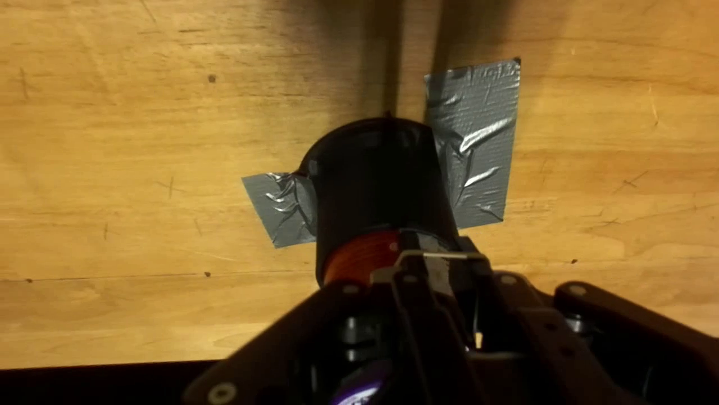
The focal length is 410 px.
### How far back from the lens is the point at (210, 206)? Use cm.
Along the camera's viewing axis, the point at (210, 206) is 27.0 cm out.

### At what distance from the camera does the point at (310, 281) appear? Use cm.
The point at (310, 281) appears at a camera distance of 33.9 cm.

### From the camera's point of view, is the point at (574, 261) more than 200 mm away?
Yes.

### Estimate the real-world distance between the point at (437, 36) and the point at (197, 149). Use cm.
The distance separating the point at (437, 36) and the point at (197, 149) is roughly 14.4 cm.

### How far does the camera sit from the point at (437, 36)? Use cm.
Looking through the camera, the point at (437, 36) is about 19.4 cm away.

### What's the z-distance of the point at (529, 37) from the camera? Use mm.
Along the camera's viewing axis, the point at (529, 37) is 196 mm out.

